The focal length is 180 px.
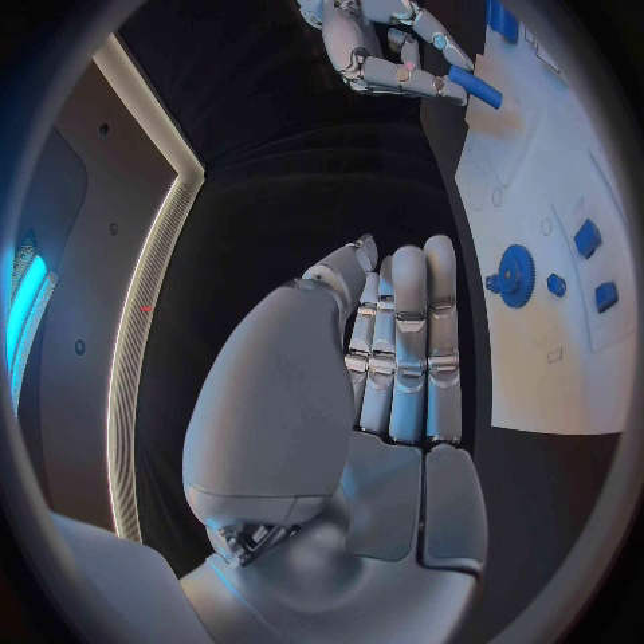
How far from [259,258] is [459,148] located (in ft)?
2.881

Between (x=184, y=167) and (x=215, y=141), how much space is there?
431 millimetres

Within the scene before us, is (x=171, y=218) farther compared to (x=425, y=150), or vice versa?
(x=171, y=218)

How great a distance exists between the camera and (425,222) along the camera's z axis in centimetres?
63.8

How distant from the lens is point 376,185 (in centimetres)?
75.0

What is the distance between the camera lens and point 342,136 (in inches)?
35.37

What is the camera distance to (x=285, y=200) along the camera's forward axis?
3.005 feet

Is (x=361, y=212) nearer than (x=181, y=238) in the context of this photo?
Yes

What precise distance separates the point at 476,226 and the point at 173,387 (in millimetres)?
1521

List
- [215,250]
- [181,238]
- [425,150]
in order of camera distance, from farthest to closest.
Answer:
[181,238] → [215,250] → [425,150]

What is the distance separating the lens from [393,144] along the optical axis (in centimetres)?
77.0

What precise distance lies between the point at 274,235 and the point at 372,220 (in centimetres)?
48.9

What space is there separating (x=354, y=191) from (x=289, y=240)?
37.2cm

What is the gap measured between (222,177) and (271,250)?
1.108 meters

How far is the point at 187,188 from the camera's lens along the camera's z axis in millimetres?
1365

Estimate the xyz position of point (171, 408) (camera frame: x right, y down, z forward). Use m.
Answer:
(-1.013, 0.453, 0.895)

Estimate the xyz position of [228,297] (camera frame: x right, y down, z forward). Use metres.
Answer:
(-0.514, -0.111, 0.895)

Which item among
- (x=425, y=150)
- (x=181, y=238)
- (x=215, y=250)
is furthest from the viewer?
(x=181, y=238)

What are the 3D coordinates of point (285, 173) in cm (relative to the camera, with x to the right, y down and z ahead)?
(-24.7, -74.8, 98.0)

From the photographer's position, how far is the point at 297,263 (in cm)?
78.8

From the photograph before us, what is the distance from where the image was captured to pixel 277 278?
2.647 ft

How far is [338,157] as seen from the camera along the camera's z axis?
2.838 ft

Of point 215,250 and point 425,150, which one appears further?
point 215,250
